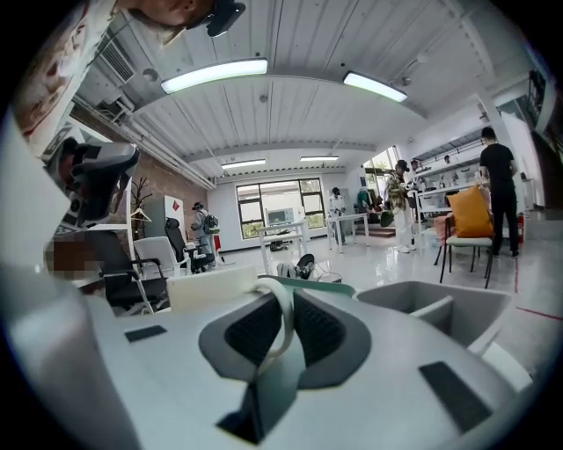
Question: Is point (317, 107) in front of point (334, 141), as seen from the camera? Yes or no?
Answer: Yes.

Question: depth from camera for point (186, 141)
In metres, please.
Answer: About 2.33m.

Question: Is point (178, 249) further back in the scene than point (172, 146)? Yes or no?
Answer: No.

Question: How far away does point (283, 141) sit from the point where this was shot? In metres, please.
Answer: About 3.15m.

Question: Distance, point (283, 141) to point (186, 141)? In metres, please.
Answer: About 2.38m.

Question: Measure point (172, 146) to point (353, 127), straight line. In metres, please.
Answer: About 4.39m.

